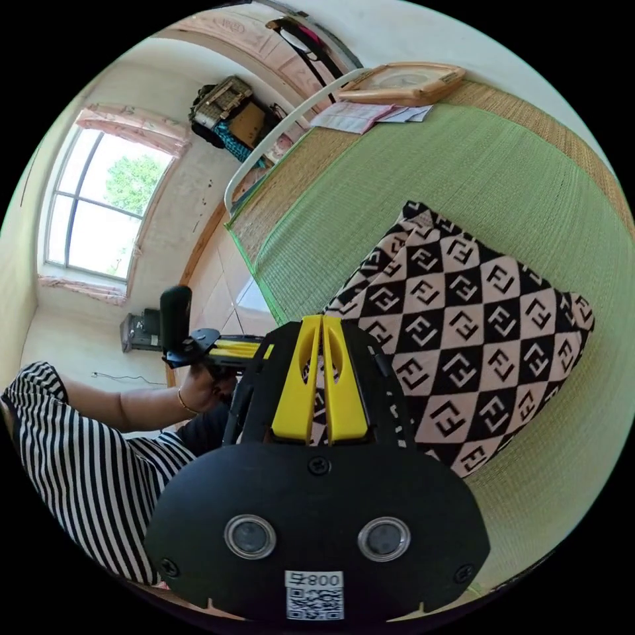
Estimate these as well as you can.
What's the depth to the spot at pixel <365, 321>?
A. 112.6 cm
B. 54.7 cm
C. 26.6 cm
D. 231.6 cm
C
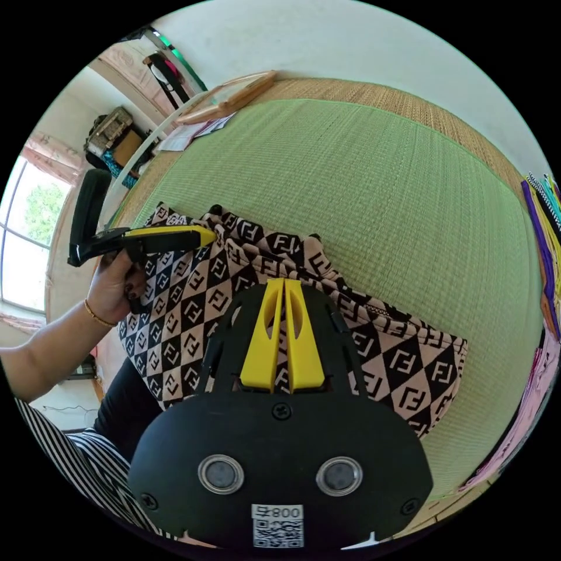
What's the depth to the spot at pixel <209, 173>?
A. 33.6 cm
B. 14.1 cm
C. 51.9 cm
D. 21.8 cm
A
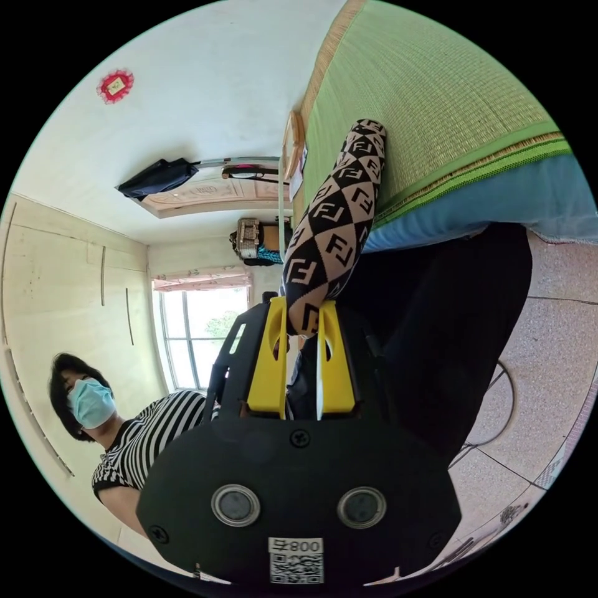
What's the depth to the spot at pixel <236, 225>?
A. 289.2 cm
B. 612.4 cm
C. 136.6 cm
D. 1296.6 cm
A
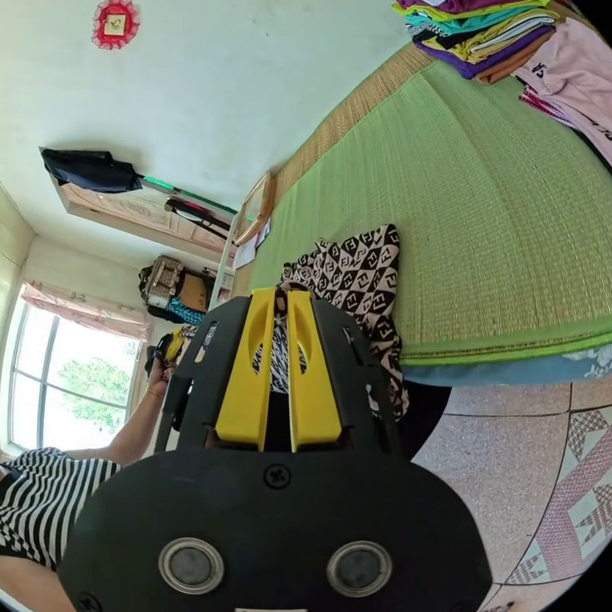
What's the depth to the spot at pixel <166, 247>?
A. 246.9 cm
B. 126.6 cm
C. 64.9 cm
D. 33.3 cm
A
